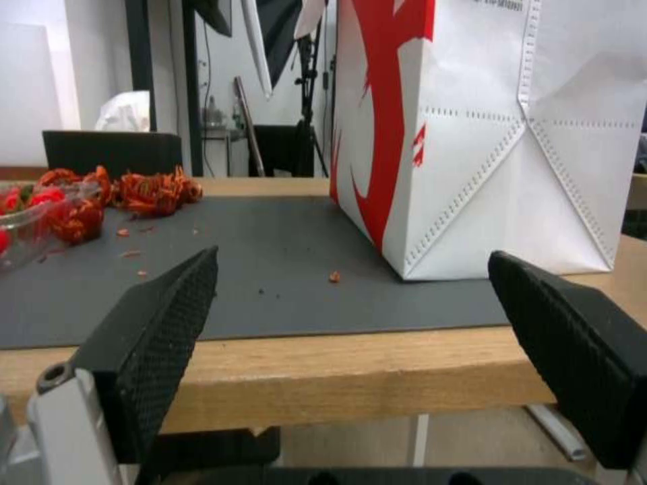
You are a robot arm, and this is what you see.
distance the mat at (x=270, y=269) to the bag at (x=485, y=134) - 18.0 cm
the mat at (x=270, y=269) camera depth - 27.0 cm
the point at (x=584, y=327) range from camera - 7.8 cm
nearer to lens (the bag at (x=485, y=134) / the point at (x=94, y=50)) - the bag at (x=485, y=134)
